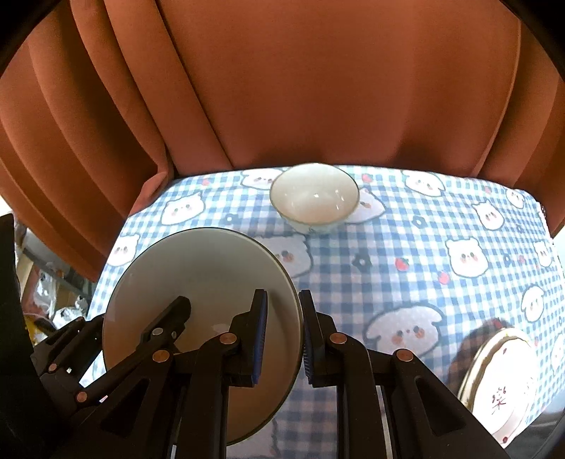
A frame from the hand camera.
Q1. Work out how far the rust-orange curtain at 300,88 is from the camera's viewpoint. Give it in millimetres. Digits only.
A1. 289

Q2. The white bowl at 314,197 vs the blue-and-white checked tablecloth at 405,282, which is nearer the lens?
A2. blue-and-white checked tablecloth

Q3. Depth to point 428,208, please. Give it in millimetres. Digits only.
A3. 342

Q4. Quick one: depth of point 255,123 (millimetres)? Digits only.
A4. 355

